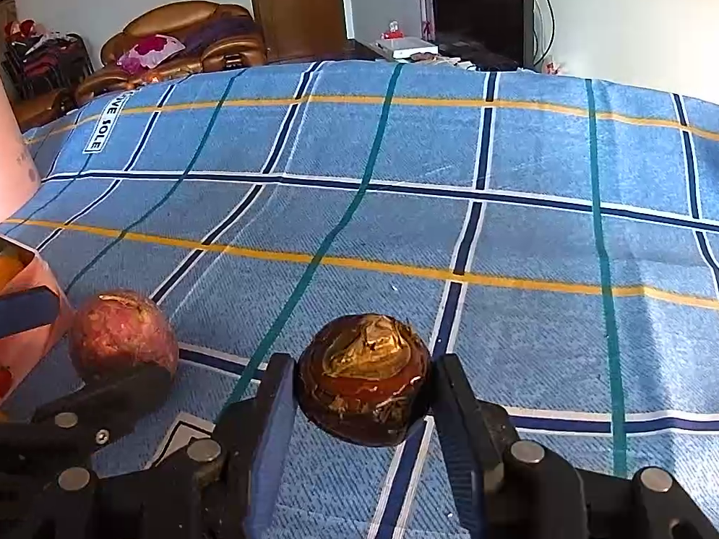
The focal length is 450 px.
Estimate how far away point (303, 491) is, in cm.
14.2
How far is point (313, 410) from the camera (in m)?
0.108
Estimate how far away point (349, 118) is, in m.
0.331
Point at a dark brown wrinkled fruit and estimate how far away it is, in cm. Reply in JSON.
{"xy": [361, 378], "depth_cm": 10.7}
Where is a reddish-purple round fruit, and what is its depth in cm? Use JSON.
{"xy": [121, 329], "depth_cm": 15.6}
